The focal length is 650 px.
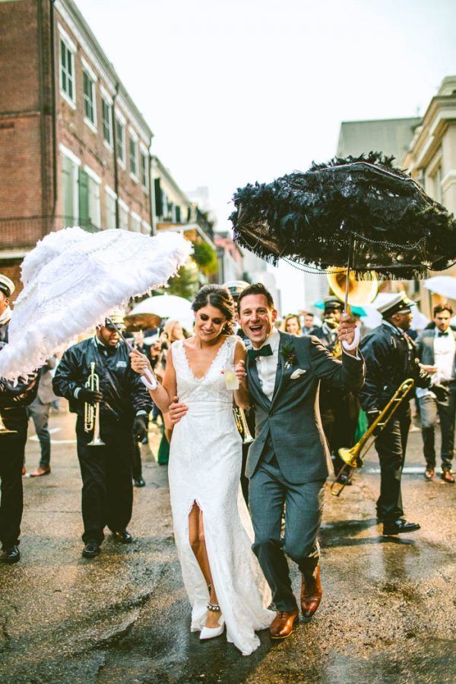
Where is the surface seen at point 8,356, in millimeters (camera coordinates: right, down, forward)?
(-1226, 79, 3633)

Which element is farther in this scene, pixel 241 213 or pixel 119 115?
pixel 119 115

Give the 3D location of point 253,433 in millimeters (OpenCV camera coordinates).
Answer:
(239, 859, 6090)

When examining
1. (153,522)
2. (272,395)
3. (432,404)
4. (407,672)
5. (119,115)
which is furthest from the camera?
(119,115)

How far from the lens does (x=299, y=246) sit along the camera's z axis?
399cm

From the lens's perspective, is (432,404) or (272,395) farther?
(432,404)

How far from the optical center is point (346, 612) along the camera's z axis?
4098 millimetres

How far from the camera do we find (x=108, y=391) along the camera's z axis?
18.9ft

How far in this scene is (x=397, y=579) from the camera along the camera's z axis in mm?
4676

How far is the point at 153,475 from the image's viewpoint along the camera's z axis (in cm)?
905

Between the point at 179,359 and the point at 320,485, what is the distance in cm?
119

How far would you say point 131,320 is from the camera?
12.1m

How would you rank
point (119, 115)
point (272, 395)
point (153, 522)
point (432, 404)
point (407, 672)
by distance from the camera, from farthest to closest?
point (119, 115) → point (432, 404) → point (153, 522) → point (272, 395) → point (407, 672)

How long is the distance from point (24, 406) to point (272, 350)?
8.46ft

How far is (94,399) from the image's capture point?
5566mm

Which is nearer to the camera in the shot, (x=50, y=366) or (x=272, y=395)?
(x=272, y=395)

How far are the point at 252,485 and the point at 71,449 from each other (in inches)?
316

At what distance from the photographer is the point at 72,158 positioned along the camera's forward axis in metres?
23.5

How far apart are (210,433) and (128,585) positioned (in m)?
1.58

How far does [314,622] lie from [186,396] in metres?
1.59

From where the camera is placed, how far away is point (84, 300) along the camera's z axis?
3.53m

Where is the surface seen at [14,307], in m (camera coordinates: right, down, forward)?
(-1.29, -0.21, 3.94)

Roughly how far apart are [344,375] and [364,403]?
231 centimetres
